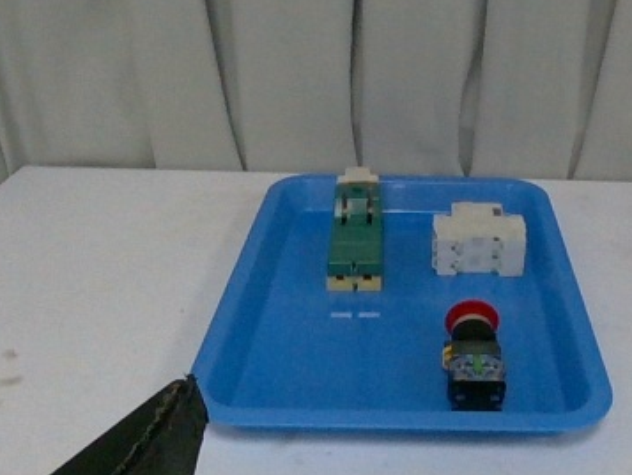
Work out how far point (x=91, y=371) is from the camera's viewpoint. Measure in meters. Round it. The range from the camera to point (x=91, y=371) is 0.52 m.
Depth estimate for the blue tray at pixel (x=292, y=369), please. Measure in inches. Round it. Seen from the camera, the blue tray at pixel (x=292, y=369) lies at a depth of 20 in.
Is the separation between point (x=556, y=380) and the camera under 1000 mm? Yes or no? yes
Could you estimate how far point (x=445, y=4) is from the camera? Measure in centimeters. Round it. Seen from the camera, point (x=445, y=4) lies at a depth of 64 cm.
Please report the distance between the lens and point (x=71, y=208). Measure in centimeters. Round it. Point (x=71, y=208) is at a depth of 73 cm.
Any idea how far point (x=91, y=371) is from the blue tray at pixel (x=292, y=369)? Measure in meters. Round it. The blue tray at pixel (x=292, y=369) lies at a distance from point (x=91, y=371) of about 0.14 m.
